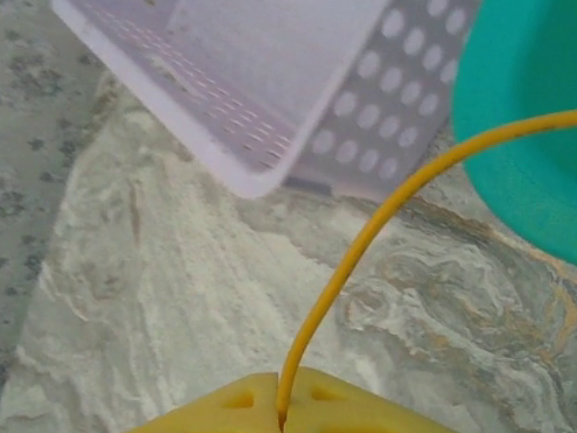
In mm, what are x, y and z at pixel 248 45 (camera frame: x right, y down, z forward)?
(-24, -102, 314)

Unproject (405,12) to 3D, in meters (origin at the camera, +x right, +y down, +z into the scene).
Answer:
(0.036, -0.062, 0.162)

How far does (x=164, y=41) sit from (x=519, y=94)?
29.6 centimetres

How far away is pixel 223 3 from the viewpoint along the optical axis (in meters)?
0.337

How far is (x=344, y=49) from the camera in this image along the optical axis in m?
0.266

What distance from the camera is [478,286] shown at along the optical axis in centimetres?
20.7

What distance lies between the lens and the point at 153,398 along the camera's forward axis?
32.6 cm

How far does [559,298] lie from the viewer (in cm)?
18.8

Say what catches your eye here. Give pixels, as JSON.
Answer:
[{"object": "yellow cable", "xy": [383, 206]}]

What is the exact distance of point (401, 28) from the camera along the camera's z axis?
164 mm

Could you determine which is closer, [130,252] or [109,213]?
[130,252]

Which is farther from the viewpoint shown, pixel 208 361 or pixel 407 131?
pixel 208 361

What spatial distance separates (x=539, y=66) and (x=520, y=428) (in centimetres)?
13.8

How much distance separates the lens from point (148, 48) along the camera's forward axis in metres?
0.301

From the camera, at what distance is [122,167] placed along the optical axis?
393mm

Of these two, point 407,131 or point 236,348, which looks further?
point 236,348

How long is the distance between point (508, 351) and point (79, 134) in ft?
1.435

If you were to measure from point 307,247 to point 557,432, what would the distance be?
129 millimetres
